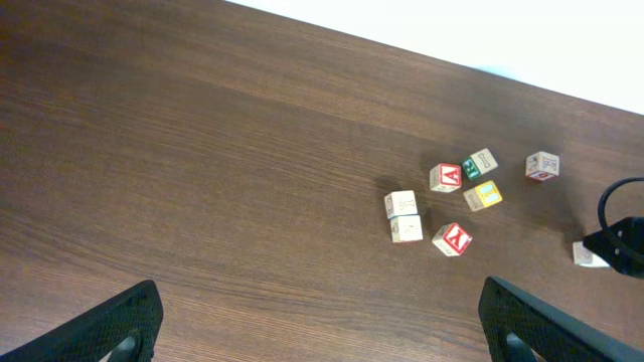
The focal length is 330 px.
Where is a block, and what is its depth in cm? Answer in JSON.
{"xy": [481, 195], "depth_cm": 43.3}
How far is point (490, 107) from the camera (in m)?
0.514
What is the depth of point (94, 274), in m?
0.373
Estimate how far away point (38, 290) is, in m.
0.361
